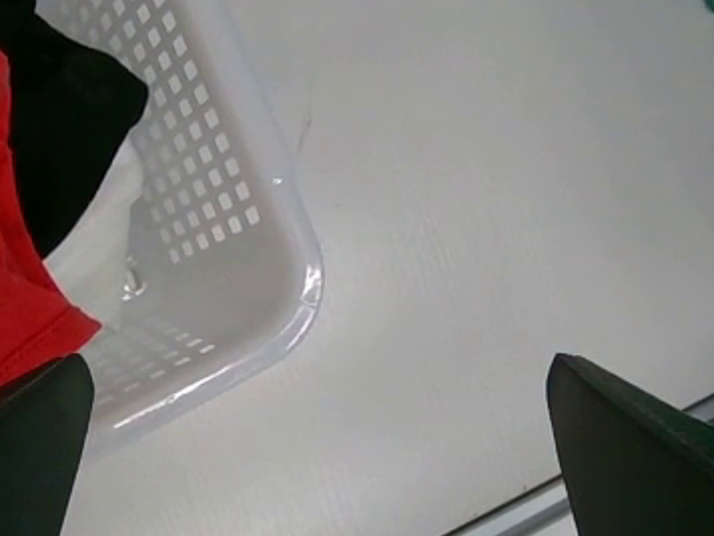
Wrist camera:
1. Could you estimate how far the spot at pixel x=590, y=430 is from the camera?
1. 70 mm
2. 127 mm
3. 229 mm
2
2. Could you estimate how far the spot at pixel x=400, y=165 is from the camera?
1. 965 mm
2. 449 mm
2
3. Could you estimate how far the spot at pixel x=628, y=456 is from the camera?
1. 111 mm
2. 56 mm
1
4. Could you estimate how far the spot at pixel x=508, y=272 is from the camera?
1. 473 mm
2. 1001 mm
1
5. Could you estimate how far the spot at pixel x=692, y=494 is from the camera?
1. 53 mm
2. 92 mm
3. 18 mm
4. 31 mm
2
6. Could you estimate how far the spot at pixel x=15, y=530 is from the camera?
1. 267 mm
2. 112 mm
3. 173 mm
2
